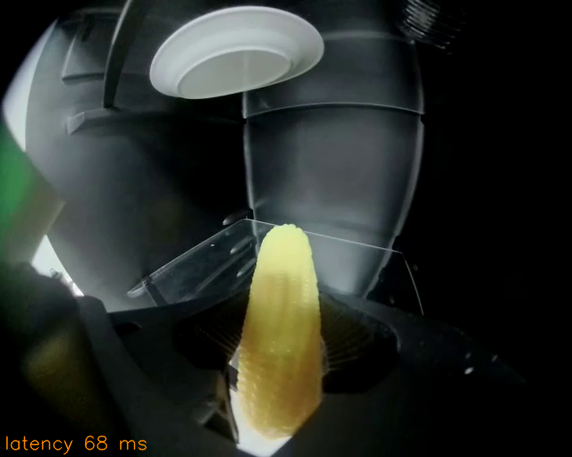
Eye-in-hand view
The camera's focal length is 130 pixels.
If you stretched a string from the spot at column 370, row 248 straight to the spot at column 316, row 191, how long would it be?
approx 13.1 centimetres
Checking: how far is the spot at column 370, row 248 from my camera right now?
Roughly 20.3 centimetres from the viewpoint.
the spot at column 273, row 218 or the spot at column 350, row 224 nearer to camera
The spot at column 350, row 224, it seems.
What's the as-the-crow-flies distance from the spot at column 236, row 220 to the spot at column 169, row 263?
It comes to 14.6 centimetres.
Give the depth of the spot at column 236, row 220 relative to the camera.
Maybe 26.7 centimetres.
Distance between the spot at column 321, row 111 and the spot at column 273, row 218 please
Roughly 20.7 centimetres.
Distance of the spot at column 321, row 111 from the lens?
The camera is 16.0 centimetres from the spot at column 321, row 111.
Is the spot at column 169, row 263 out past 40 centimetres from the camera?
No
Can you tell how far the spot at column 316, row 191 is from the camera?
Approximately 21.4 centimetres.
